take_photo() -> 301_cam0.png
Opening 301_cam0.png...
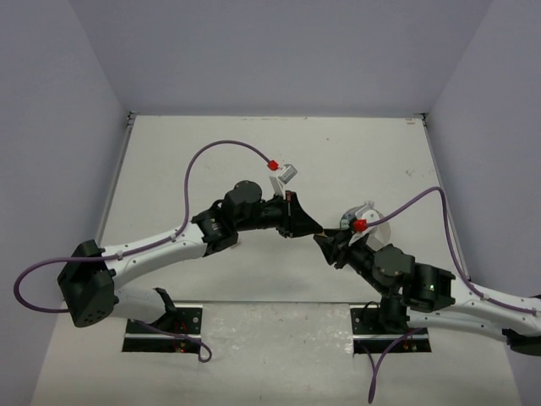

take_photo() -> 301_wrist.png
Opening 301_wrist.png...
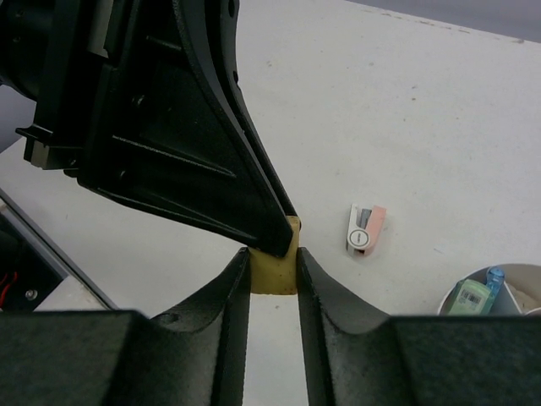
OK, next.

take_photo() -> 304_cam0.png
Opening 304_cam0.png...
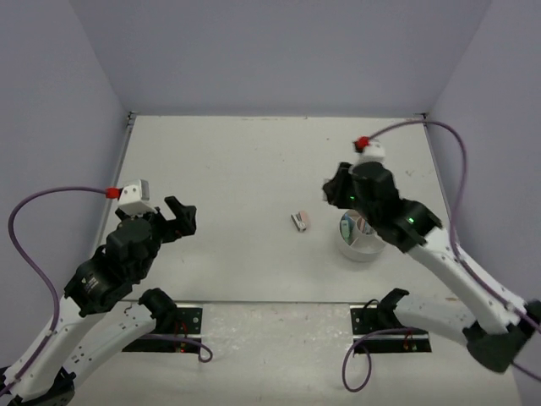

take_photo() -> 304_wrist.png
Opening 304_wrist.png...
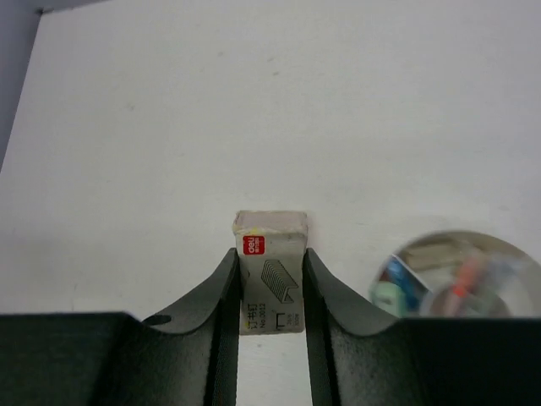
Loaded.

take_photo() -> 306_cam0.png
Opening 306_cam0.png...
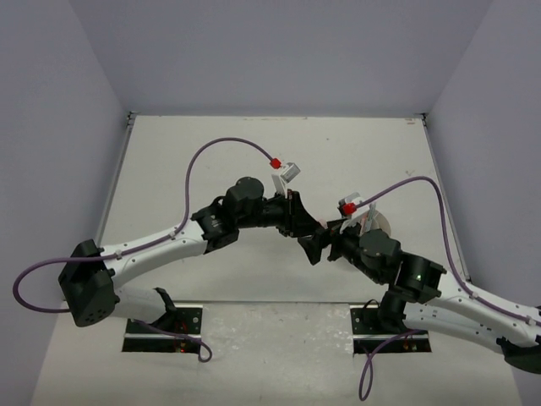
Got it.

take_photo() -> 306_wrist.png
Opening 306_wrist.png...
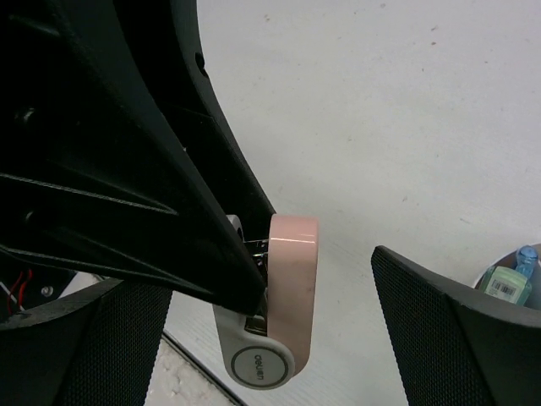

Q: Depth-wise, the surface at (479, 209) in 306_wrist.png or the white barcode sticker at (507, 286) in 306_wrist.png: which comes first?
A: white barcode sticker at (507, 286) in 306_wrist.png
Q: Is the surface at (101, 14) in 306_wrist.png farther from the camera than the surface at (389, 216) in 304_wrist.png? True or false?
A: false
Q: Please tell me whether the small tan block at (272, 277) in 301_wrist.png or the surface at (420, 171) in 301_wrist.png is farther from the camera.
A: surface at (420, 171) in 301_wrist.png
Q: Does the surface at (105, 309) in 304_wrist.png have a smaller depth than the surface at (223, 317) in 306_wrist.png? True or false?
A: false
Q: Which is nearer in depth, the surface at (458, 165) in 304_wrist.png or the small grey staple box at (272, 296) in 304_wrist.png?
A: small grey staple box at (272, 296) in 304_wrist.png
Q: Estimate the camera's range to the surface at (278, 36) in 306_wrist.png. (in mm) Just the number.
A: 519
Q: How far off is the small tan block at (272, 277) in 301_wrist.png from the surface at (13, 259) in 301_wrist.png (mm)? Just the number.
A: 454
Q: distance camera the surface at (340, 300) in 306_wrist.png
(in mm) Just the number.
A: 340
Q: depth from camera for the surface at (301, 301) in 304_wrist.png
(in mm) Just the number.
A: 136
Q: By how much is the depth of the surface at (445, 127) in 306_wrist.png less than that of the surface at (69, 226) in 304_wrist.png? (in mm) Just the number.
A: 145
